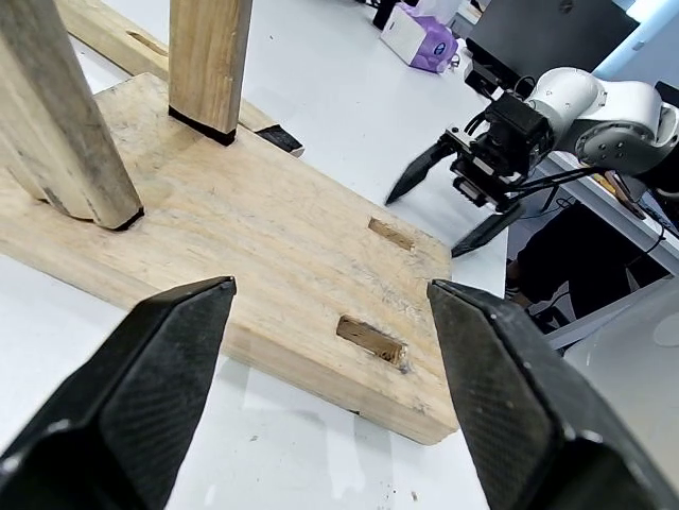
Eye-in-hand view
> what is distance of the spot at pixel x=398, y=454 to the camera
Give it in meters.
Approx. 0.166 meters.
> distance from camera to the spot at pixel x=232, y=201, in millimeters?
Approx. 175 millimeters.
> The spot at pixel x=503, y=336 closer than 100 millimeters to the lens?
Yes.
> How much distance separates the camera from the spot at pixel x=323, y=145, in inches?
Approx. 11.9 inches.
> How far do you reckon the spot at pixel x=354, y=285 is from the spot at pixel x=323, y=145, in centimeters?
Approx. 17.9 centimeters.
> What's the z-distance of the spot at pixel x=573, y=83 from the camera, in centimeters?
Approx. 28.2 centimeters.
